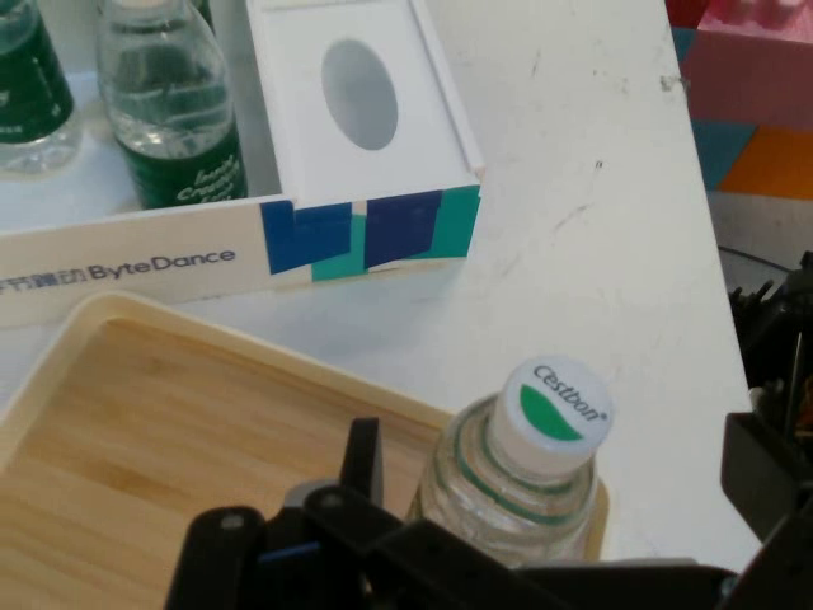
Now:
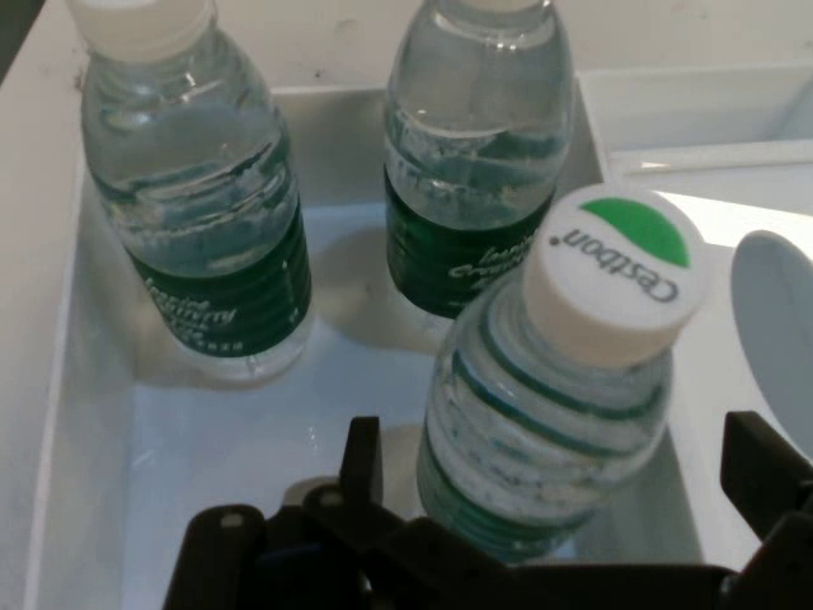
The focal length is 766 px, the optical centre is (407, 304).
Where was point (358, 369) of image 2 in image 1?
[117, 165]
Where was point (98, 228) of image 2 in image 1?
out of view
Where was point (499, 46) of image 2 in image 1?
out of view
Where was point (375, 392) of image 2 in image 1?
[128, 177]
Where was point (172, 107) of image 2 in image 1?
out of view
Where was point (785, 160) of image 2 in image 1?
[365, 0]
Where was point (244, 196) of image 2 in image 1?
out of view
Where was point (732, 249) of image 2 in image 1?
[325, 47]
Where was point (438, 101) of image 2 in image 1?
out of view
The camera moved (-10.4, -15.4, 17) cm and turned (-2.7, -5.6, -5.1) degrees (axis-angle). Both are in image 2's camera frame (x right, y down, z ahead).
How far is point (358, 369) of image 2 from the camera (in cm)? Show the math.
Same point in image 1: (117, 165)
Lens distortion: small
Without the rotation = (117, 165) rotated by (2.7, 5.6, 5.1) degrees = (212, 111)
Shift in y = 111 - 369 = -258 px
Pixels from centre = 111 - 304 = -193 px
Depth = (focal length · move down - pixels from centre · move ahead) / shift = (766 · (-15.4) - (-193) · 17) / (-258) = (-11796.4 - (-3281)) / (-258) = -8515.4 / (-258) = 33.0 cm
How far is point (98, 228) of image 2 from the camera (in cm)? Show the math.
Same point in image 1: out of view, so can't triangulate
Depth by eye ≈ 29.0 cm
